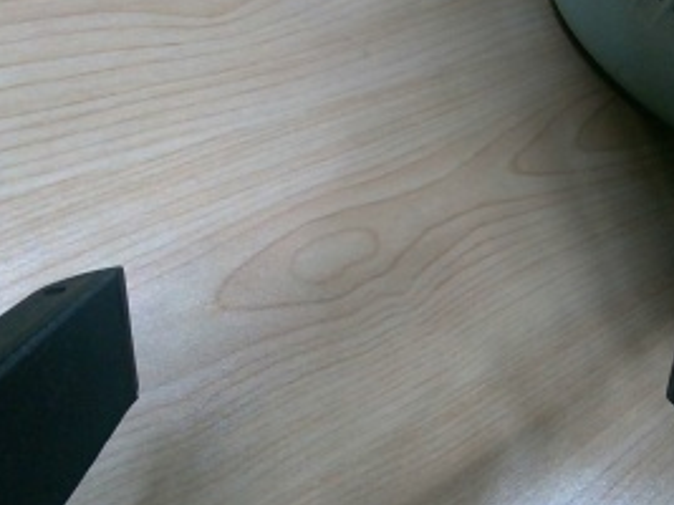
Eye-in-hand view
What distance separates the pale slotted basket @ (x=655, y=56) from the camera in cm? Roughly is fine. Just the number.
18
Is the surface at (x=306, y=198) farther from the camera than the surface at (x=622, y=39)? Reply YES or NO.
NO
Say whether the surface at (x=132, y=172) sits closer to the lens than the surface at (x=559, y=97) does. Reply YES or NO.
YES
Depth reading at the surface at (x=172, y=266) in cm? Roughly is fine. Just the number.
13
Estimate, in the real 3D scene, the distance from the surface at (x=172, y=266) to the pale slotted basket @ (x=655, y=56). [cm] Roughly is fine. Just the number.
16
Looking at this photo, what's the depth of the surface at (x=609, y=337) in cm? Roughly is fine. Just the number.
14
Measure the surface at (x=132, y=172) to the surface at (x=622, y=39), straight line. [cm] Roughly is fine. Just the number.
16
